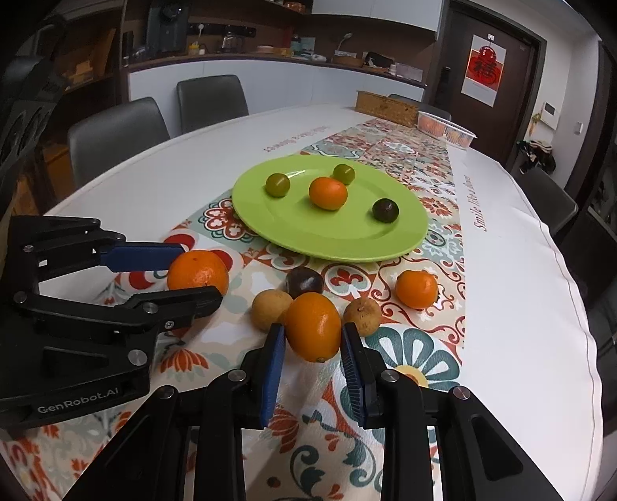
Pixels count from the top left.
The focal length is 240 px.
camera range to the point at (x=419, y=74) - 149.3 centimetres
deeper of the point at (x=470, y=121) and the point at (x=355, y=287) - The point at (x=470, y=121)
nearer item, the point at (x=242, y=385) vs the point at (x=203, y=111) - The point at (x=242, y=385)
